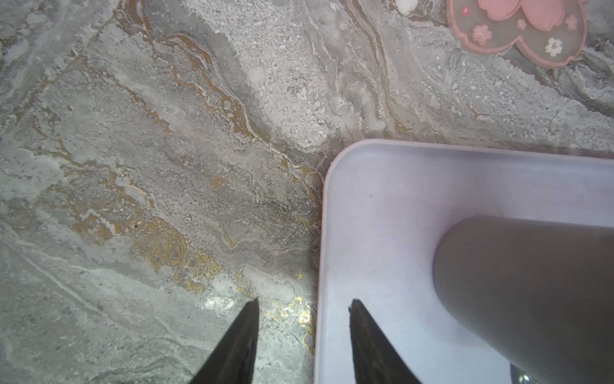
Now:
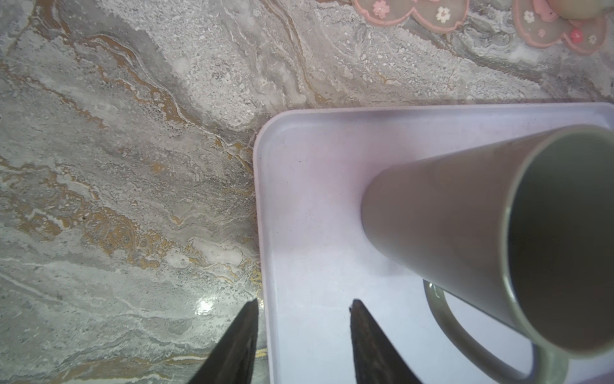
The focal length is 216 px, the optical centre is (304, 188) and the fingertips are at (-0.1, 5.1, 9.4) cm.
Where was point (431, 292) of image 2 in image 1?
[516, 377]
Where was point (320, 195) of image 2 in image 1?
[389, 237]
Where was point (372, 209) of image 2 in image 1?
[446, 261]
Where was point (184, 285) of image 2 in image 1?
[228, 316]
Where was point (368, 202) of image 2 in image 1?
[443, 253]
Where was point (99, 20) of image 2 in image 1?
[180, 19]
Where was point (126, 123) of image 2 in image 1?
[192, 130]
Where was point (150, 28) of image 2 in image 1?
[230, 31]
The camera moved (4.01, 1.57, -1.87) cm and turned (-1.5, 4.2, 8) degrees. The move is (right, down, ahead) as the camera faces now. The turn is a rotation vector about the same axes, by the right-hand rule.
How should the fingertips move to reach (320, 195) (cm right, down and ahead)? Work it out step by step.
Same point in image 1: (389, 237)
Lens distortion: small
Without the rotation = (389, 237) rotated by (1.5, -4.2, -8) degrees = (376, 219)
Parallax in x = 376 - 320 = 56 px
Pixels from centre = 376 - 304 = 72 px
Depth = (focal length * move right - pixels from centre * move ahead) / parallax = (216 * 4.01 - 72 * (-1.87)) / 56 = (866.16 - (-134.64)) / 56 = 1000.8 / 56 = 17.9 cm
Right of the camera = (x - centre x) * depth / focal length = (320 - 304) * 17.9 / 216 = 1.3 cm
Down from the camera = (y - centre y) * depth / focal length = (195 - 188) * 17.9 / 216 = 0.6 cm
Offset = (right, down, depth) - fingertips = (1.3, 0.6, 17.9) - (-0.1, 5.1, 9.4) = (1.4, -4.5, 8.5) cm
Between the fingers? no
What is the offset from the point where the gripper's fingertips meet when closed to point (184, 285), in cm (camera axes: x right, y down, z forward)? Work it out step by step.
Same point in image 1: (228, 316)
Lens distortion: small
Without the rotation = (228, 316) rotated by (1.5, -4.2, -8) degrees = (230, 322)
Parallax in x = 230 - 184 = 46 px
Pixels from centre = 230 - 304 = -74 px
Depth = (focal length * move right - pixels from centre * move ahead) / parallax = (216 * 4.01 - (-74) * (-1.87)) / 46 = (866.16 - 138.38) / 46 = 727.78 / 46 = 15.8 cm
Right of the camera ≈ -8.8 cm
Down from the camera ≈ 6.7 cm
Offset = (right, down, depth) - fingertips = (-8.8, 6.7, 15.8) - (-0.1, 5.1, 9.4) = (-8.7, 1.6, 6.4) cm
Between the fingers? no
